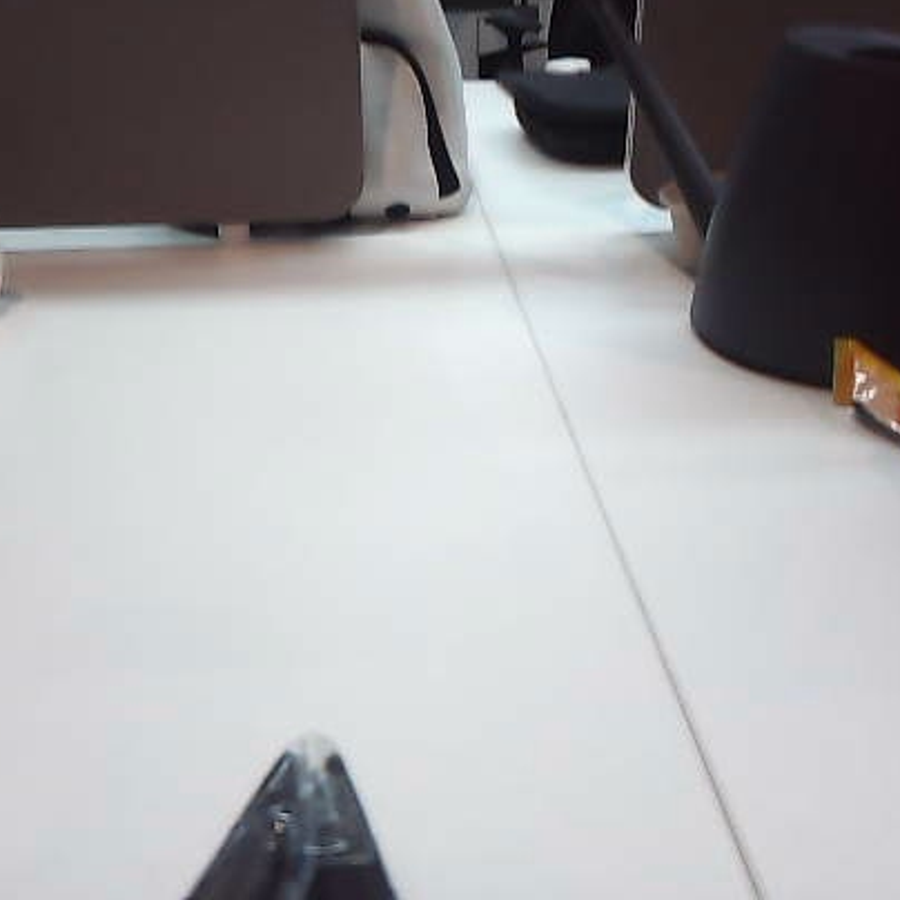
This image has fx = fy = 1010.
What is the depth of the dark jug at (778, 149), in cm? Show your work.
Real size: about 17.6 cm
Endpoints: (701, 337), (828, 28)
Size in the image = sqrt((828 - 701)^2 + (337 - 28)^2) = 334 px
Depth = focal length * real size / size in the image = 1010 * 17.6 / 334 = 53.2 cm
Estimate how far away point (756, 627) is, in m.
0.363
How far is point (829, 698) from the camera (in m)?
0.330
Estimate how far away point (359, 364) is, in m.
0.574
